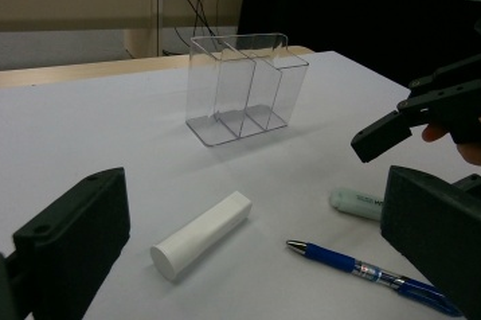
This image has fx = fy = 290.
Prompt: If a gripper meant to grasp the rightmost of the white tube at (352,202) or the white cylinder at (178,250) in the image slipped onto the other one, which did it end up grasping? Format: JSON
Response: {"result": "the white cylinder"}

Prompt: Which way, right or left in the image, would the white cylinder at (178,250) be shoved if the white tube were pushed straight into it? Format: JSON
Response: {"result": "left"}

